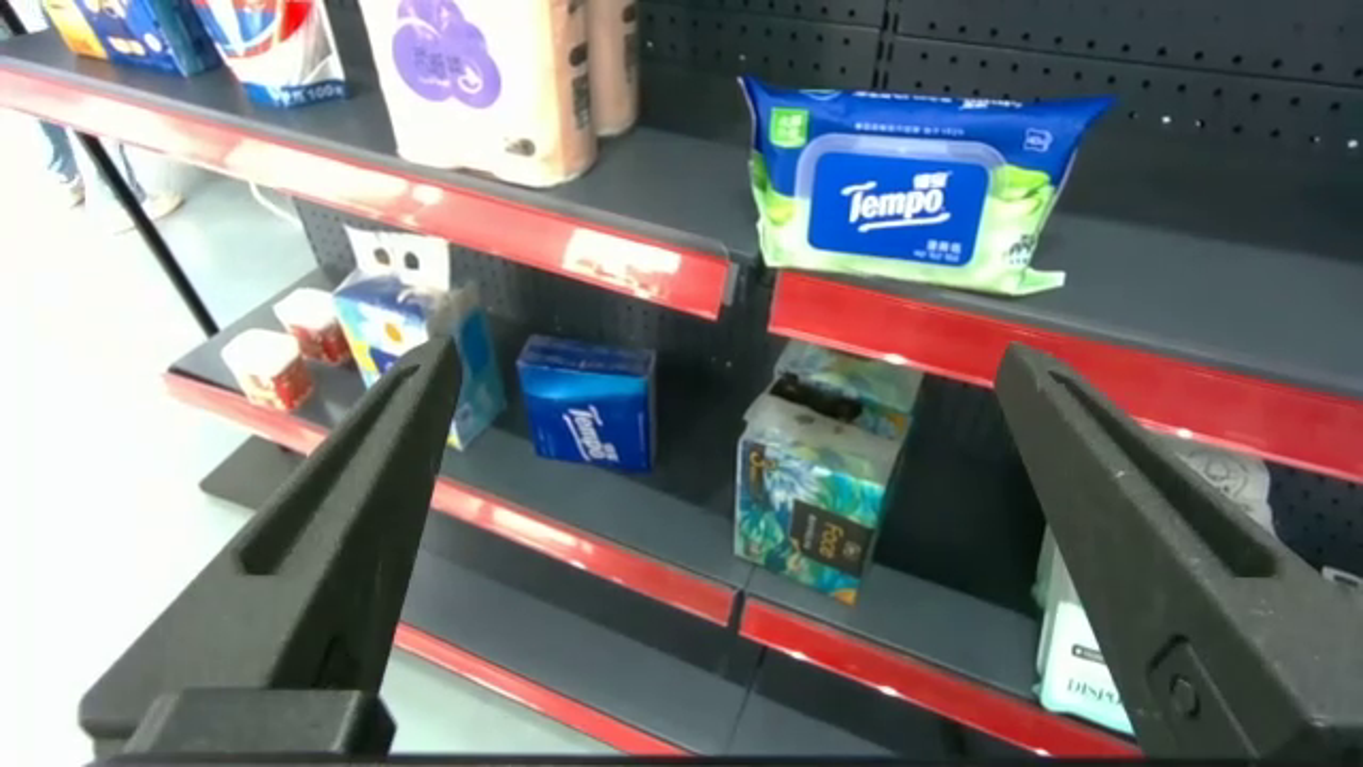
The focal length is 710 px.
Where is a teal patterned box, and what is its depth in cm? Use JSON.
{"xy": [816, 465], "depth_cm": 59.1}
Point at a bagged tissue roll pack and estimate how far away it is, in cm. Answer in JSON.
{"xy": [906, 182], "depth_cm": 39.5}
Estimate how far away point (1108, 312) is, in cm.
39.9
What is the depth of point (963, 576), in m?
0.731
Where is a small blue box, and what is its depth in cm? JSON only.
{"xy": [584, 380], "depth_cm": 73.6}
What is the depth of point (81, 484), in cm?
154.8
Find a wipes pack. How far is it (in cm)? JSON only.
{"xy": [277, 73], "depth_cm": 59.6}
